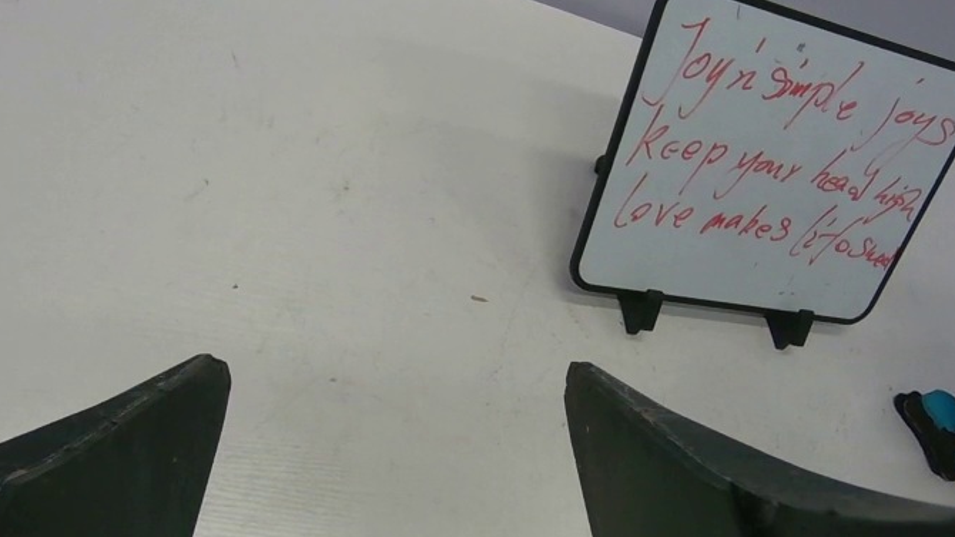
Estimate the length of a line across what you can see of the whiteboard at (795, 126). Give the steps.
Actual size ≈ 20.6 cm
Endpoints: (736, 307), (829, 24)
Size in the image = √((829 - 736)² + (307 - 24)²) = 298 px
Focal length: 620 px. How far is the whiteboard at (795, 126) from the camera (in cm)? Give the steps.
Depth = focal length × actual size / size in the image = 620 × 20.6 / 298 = 42.9 cm
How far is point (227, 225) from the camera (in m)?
0.403
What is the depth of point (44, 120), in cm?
39.5
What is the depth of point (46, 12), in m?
0.432
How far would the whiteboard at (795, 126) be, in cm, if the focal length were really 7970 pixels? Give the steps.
Depth = focal length × actual size / size in the image = 7970 × 20.6 / 298 = 550.9 cm
